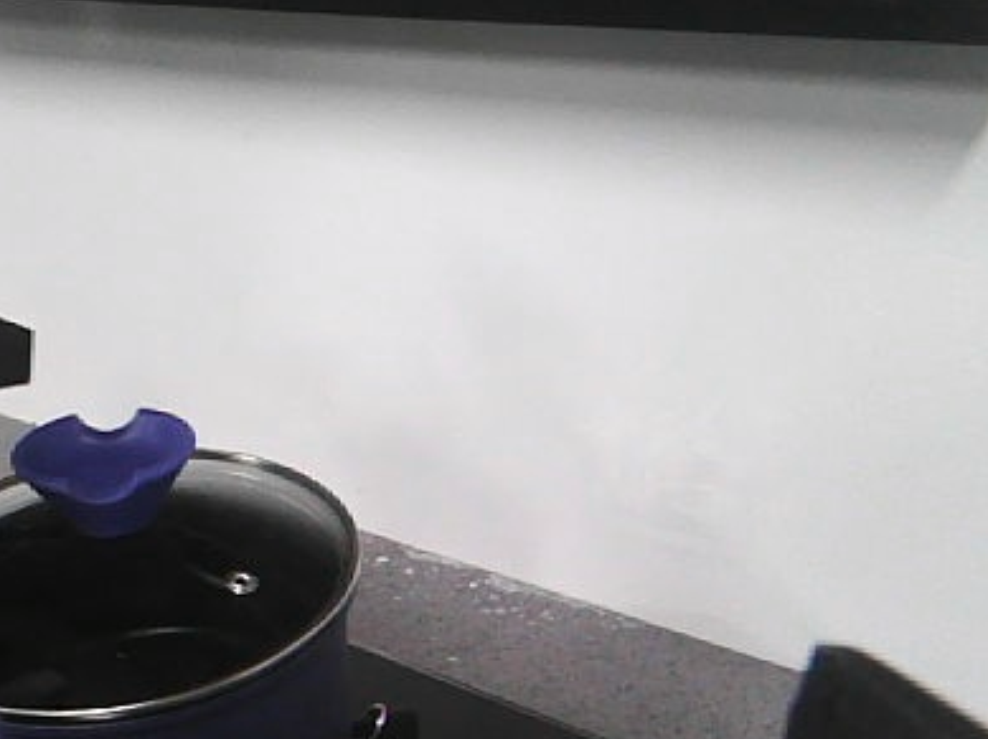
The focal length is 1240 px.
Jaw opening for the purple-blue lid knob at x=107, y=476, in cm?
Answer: Maybe 4.9cm.
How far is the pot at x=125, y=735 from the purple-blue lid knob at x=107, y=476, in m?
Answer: Roughly 0.085m in a straight line.
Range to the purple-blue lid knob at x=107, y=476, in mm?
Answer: 405mm or so.
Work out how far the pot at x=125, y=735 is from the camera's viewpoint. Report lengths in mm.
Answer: It's roughly 363mm from the lens.
